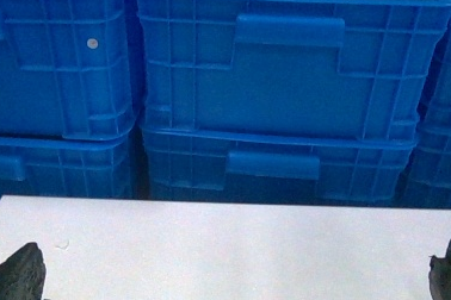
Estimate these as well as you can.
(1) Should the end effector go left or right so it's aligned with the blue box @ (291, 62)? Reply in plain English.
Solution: Right, I think.
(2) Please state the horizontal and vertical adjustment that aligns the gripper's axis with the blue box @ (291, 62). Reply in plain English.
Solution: Move the gripper 8.5 cm to the right and 11.2 cm down.
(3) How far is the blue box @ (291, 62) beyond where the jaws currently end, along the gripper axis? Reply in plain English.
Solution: About 38.9 cm, forward only.
